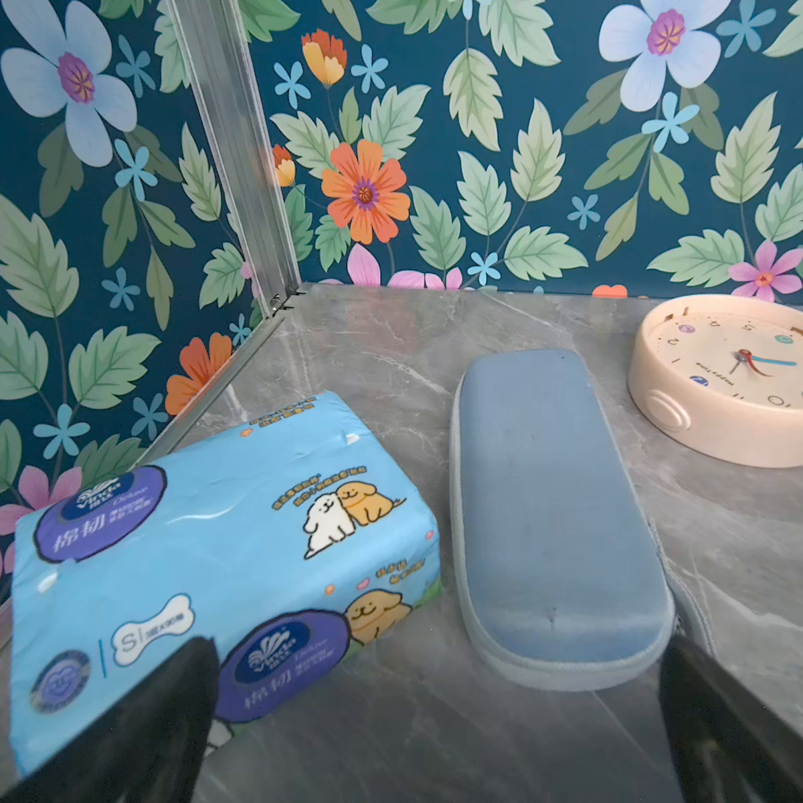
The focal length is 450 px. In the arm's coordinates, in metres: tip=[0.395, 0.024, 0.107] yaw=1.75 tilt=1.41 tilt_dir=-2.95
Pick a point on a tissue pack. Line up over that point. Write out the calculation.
Tissue pack: pixel (213, 529)
Spot straight below the gripper: below the image
Error right in the image ≈ -0.087 m
Error up in the image ≈ 0.066 m
Image right, in the arm's axes = (cos(yaw), sin(yaw)) = (cos(1.75), sin(1.75)) = (-0.178, 0.984)
Image up, in the arm's axes = (-sin(yaw), cos(yaw)) = (-0.984, -0.178)
Move = error right × image right + error up × image up = -0.087 × (-0.178, 0.984) + 0.066 × (-0.984, -0.178) = (-0.049, -0.097) m
Target = tip + move = (0.395, 0.024) + (-0.049, -0.097) = (0.346, -0.073) m
Distance to move = √((-0.049)² + (-0.097)²) = 0.109 m
Already lined up (within 0.02 m)? 0.109 ≥ 0.02, so no
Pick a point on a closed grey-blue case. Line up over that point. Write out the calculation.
Closed grey-blue case: pixel (548, 514)
Spot straight below the gripper: below the image
Error right in the image ≈ 0.043 m
Error up in the image ≈ 0.078 m
Image right, in the arm's axes = (cos(yaw), sin(yaw)) = (cos(1.75), sin(1.75)) = (-0.178, 0.984)
Image up, in the arm's axes = (-sin(yaw), cos(yaw)) = (-0.984, -0.178)
Move = error right × image right + error up × image up = 0.043 × (-0.178, 0.984) + 0.078 × (-0.984, -0.178) = (-0.084, 0.028) m
Target = tip + move = (0.395, 0.024) + (-0.084, 0.028) = (0.311, 0.052) m
Distance to move = √((-0.084)² + 0.028²) = 0.089 m
Already lined up (within 0.02 m)? 0.089 ≥ 0.02, so no
